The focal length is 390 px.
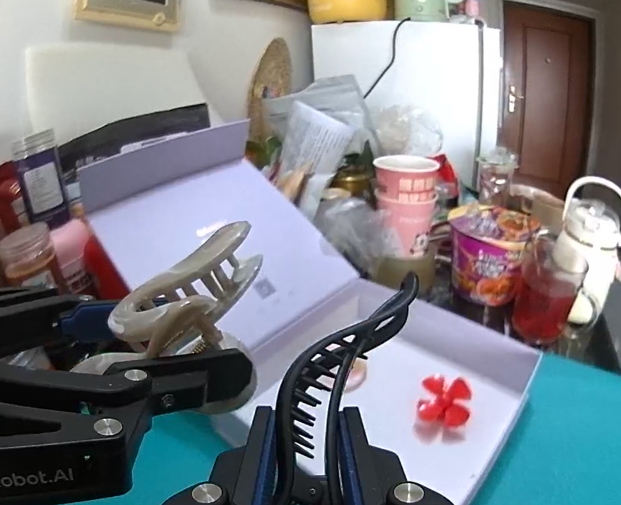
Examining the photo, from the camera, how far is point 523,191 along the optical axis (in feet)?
2.725

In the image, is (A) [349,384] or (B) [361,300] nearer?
(A) [349,384]

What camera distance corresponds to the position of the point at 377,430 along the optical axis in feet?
1.021

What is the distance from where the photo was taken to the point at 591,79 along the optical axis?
2.653 m

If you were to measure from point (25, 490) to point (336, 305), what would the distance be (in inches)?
14.72

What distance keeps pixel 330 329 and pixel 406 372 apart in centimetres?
9.6

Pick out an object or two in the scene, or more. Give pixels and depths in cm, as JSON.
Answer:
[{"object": "white fridge", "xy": [442, 88], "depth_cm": 90.8}, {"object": "red flower clip", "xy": [443, 400], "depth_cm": 30.4}]

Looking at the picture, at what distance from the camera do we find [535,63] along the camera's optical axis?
2904 millimetres

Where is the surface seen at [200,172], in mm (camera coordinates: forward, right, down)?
(456, -132, -100)

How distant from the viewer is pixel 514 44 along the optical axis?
2.924m

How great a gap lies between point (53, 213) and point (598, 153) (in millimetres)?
3828

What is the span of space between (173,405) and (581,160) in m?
4.075

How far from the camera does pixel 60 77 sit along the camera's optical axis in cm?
44.5

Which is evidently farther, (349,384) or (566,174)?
(566,174)

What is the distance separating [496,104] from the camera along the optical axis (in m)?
0.881

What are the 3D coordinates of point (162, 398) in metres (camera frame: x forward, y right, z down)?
(0.104, -0.044, 0.042)

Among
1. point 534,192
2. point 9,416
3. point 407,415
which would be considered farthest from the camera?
point 534,192

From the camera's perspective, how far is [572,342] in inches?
16.22
